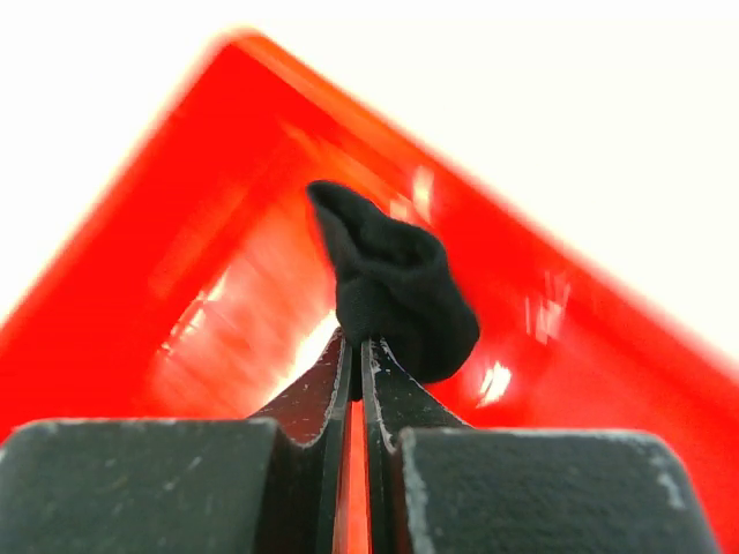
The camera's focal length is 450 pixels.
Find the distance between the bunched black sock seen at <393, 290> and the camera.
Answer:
13.7 centimetres
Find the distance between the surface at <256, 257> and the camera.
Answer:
29.6 centimetres
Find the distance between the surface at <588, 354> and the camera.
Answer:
25.2 centimetres
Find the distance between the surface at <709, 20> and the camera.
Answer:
26.9 centimetres
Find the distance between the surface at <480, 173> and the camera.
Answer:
28.8 centimetres
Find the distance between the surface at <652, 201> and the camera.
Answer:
26.6 centimetres
